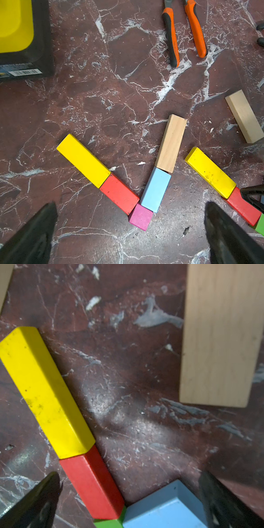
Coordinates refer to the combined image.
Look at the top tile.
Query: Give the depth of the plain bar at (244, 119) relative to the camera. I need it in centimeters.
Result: 32.5 cm
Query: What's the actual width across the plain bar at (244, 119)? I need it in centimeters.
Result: 3.5 cm
